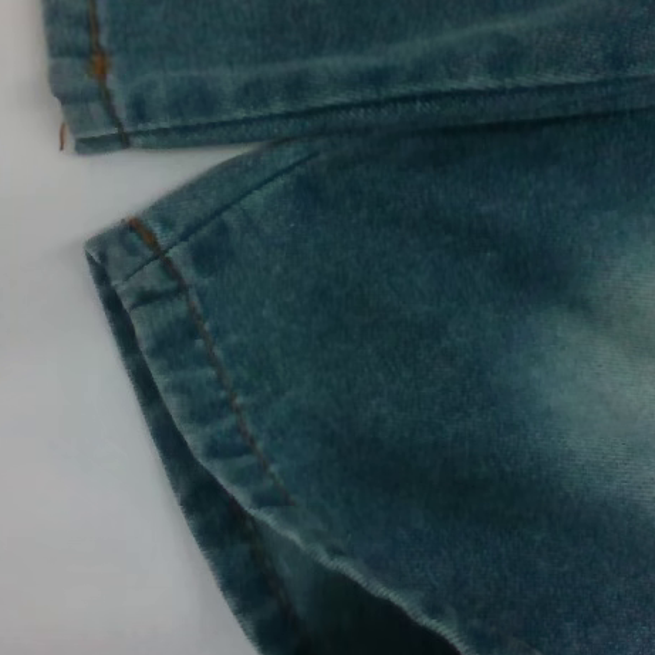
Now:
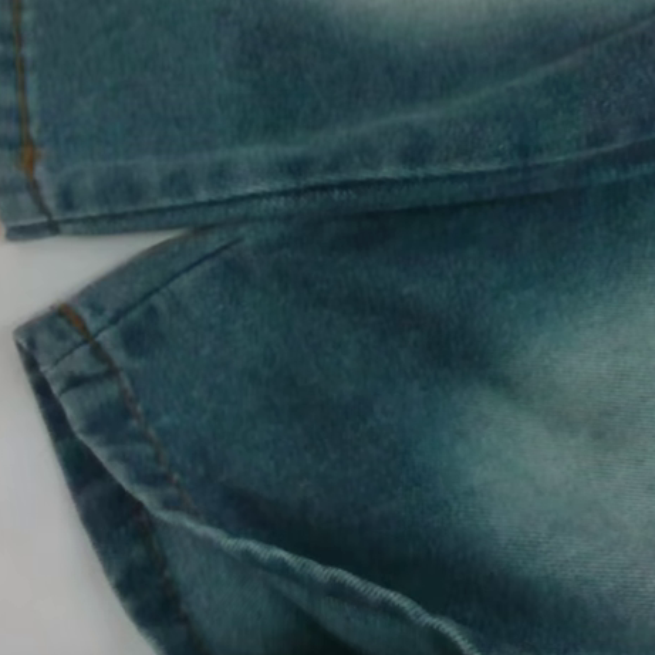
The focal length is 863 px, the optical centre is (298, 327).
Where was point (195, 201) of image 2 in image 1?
[271, 112]
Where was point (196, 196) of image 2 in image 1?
[272, 108]
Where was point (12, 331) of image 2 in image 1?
[83, 245]
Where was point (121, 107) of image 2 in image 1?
[193, 16]
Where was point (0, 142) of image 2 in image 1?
[69, 51]
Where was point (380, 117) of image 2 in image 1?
[461, 28]
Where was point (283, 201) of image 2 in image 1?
[363, 112]
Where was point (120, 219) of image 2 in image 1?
[192, 132]
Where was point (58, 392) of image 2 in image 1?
[129, 308]
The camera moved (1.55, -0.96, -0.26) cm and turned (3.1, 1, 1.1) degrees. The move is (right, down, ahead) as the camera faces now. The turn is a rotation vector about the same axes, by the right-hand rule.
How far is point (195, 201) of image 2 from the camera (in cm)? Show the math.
In image 1: (271, 112)
Lens distortion: small
With the camera's turn undone = (271, 112) rotated by (-3.1, -1, -1.1) degrees = (253, 162)
Shift in x = 253 - 195 = 58 px
Pixels from centre = 253 - 298 = -45 px
Depth = (focal length * move right - pixels from centre * move ahead) / shift = (863 * 1.55 - (-45) * (-0.26)) / 58 = (1337.65 - 11.7) / 58 = 1325.95 / 58 = 22.9 cm
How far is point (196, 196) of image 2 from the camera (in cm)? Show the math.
In image 1: (272, 108)
Lens distortion: small
With the camera's turn undone = (272, 108) rotated by (-3.1, -1, -1.1) degrees = (254, 158)
Shift in x = 254 - 196 = 58 px
Pixels from centre = 254 - 298 = -44 px
Depth = (focal length * move right - pixels from centre * move ahead) / shift = (863 * 1.55 - (-44) * (-0.26)) / 58 = (1337.65 - 11.44) / 58 = 1326.21 / 58 = 22.9 cm
